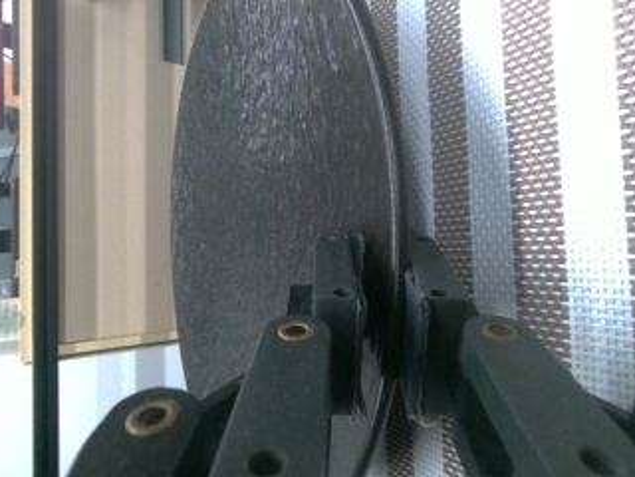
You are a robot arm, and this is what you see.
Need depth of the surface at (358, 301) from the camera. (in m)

0.077 metres.

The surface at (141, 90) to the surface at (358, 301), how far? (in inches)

51.1 inches.

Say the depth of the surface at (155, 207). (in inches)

48.0 inches.

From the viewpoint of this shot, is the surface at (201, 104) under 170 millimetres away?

No.

